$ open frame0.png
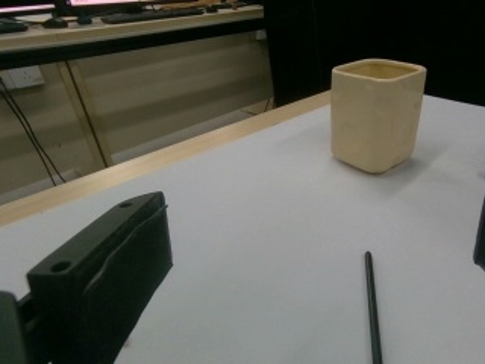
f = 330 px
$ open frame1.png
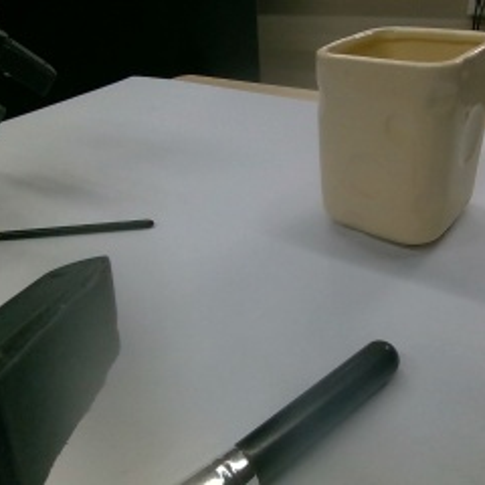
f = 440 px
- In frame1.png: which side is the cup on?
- Right
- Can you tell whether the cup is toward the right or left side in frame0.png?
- Right
